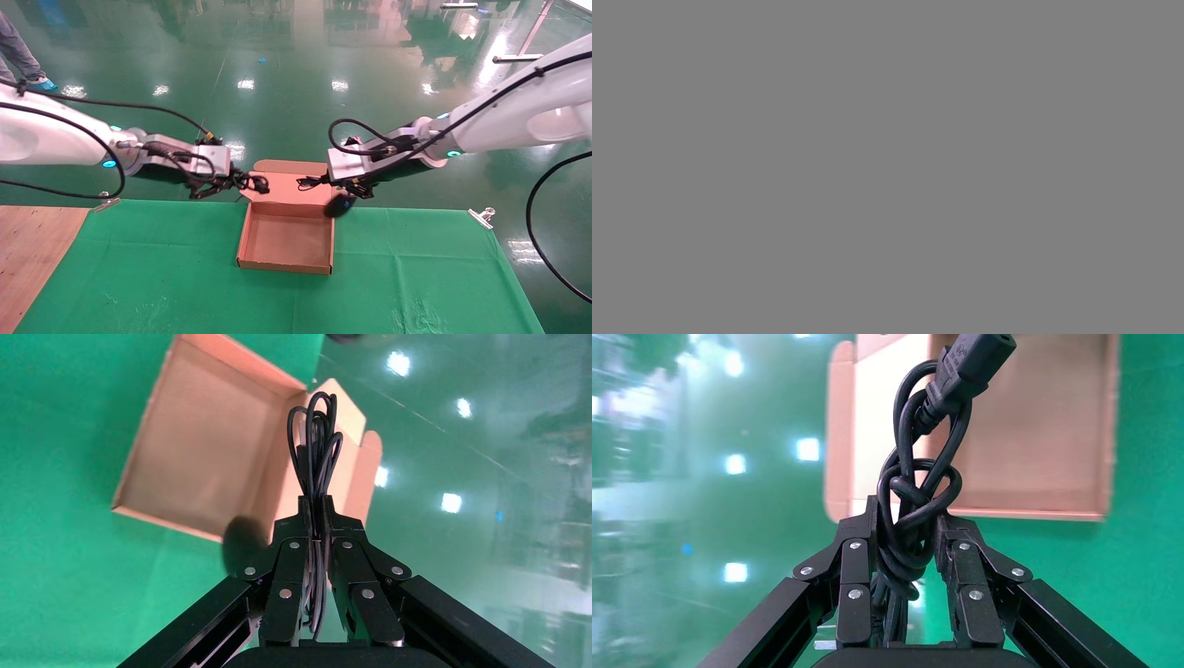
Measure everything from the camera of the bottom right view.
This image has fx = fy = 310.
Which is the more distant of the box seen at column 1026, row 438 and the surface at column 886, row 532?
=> It would be the box seen at column 1026, row 438.
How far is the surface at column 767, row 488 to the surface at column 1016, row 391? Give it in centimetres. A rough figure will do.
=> I'd say 47 cm.
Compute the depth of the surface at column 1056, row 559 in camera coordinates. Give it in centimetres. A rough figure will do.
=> Around 34 cm.
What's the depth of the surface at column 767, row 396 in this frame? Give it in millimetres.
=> Looks like 599 mm.
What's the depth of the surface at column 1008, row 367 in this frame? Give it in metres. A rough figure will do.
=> The surface at column 1008, row 367 sits about 0.36 m away.
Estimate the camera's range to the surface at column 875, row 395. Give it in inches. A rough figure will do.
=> It's about 18 in away.
